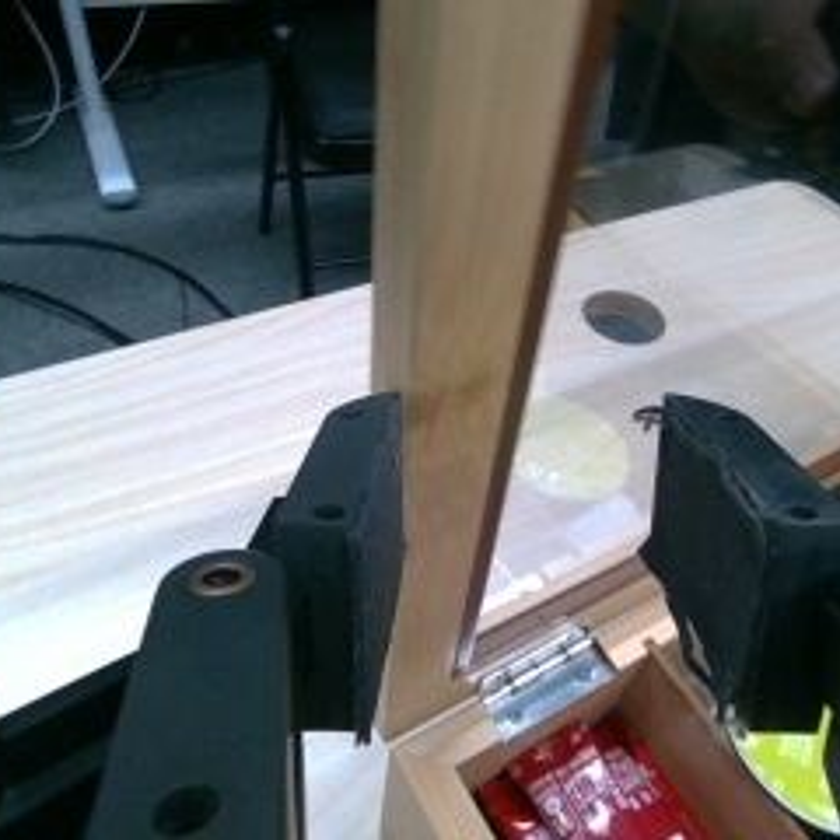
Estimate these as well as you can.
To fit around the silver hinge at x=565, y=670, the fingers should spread 1.7 centimetres.
